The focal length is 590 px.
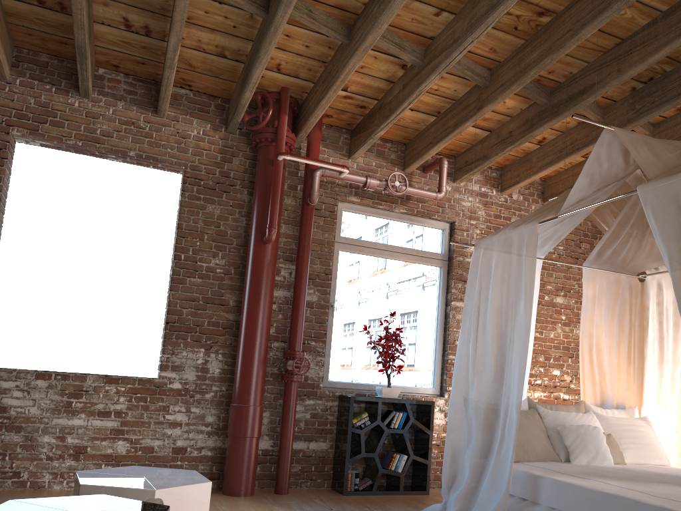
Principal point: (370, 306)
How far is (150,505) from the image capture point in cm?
208

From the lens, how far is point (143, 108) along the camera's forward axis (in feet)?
16.2

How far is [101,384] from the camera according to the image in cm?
463

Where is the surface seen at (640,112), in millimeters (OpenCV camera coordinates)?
(2149, -1543, 4665)

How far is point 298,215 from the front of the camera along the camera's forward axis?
5404 millimetres

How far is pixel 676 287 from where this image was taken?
2884mm

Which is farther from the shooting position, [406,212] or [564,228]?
[406,212]

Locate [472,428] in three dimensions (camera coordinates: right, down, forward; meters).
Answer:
(0.75, 0.88, 4.23)

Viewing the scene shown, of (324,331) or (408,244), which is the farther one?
(408,244)

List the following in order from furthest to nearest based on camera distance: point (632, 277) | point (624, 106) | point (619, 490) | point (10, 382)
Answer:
point (632, 277)
point (624, 106)
point (10, 382)
point (619, 490)

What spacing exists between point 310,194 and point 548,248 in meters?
2.05

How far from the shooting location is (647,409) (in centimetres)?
517

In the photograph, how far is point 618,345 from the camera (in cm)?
515

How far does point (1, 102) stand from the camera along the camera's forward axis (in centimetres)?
453

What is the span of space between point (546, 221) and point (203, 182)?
2.94 metres

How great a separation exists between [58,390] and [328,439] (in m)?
2.25

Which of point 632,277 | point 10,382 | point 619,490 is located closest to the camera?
point 619,490

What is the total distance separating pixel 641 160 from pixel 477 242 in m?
1.41

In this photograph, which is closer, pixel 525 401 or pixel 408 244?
pixel 525 401

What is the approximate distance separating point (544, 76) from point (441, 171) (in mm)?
1325

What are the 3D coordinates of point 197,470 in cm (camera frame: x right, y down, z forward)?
(-142, 136, 486)

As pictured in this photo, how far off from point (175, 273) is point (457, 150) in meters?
3.03

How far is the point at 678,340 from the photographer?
492cm
